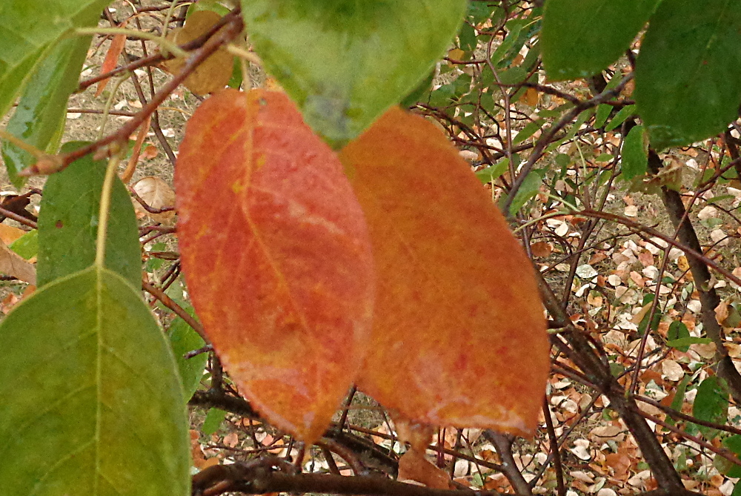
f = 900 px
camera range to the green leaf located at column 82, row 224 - 11 in.
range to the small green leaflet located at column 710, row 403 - 26 in.
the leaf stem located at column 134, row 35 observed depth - 9 in.
